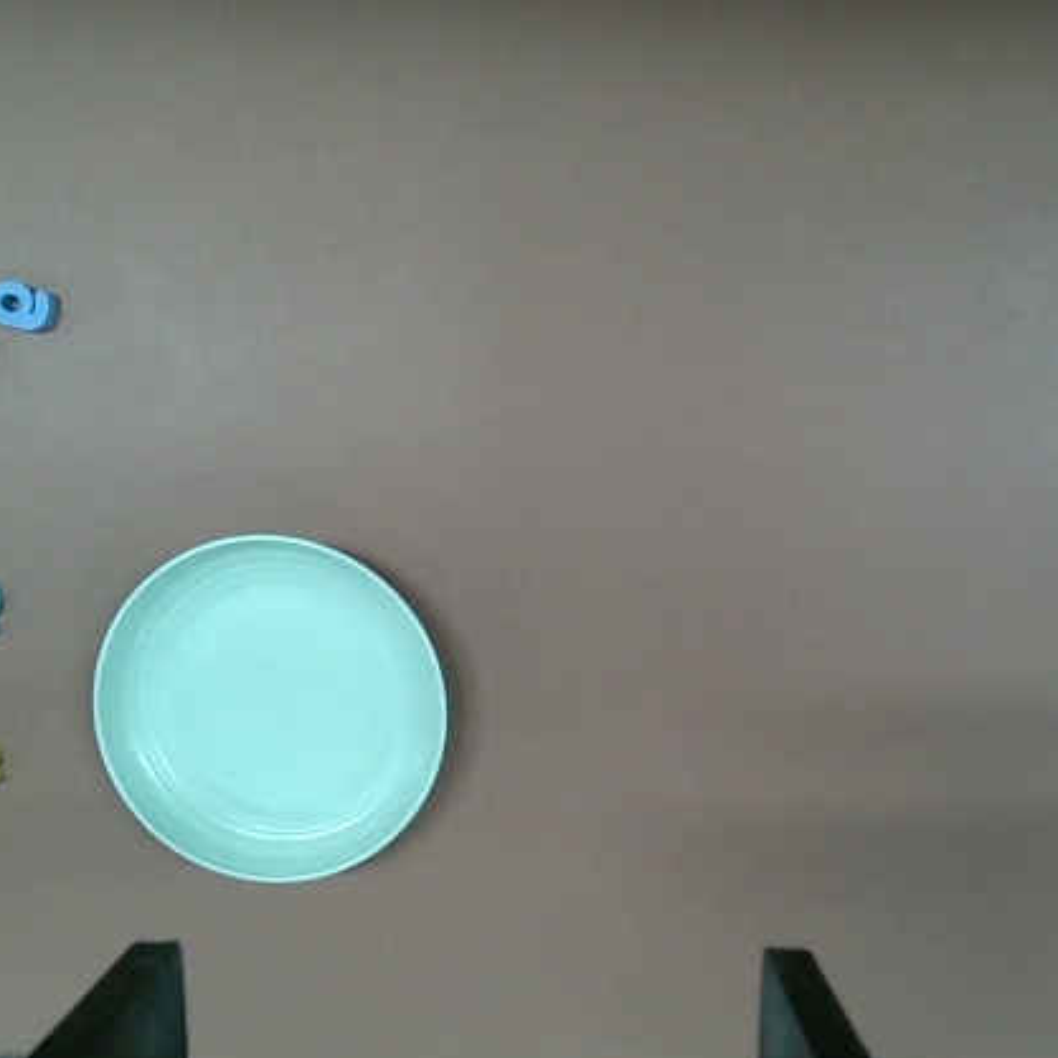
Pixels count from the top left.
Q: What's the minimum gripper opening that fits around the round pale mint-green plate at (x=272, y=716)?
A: 19.7 cm
